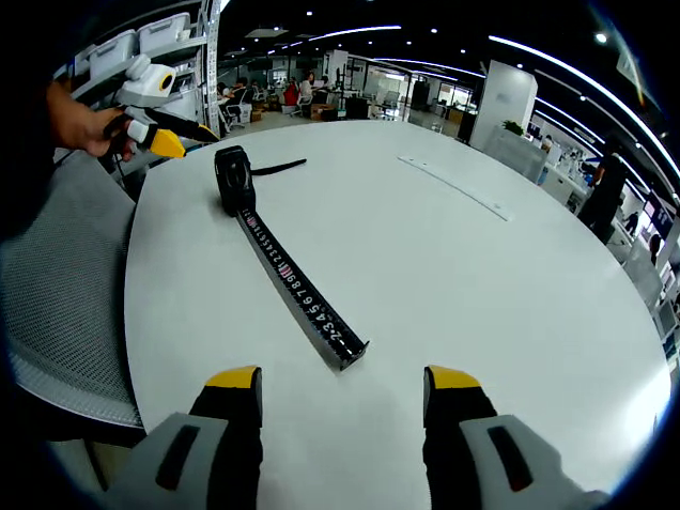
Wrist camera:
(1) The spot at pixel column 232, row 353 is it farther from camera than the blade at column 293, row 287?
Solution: no
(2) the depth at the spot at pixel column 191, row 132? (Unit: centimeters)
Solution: 24.6
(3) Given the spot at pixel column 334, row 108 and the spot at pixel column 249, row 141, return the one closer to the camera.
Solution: spot at pixel column 249, row 141
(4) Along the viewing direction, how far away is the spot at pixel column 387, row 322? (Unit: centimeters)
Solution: 18.5
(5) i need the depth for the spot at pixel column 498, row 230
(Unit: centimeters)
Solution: 31.5
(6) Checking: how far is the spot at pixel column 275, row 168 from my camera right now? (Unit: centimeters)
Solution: 38.4
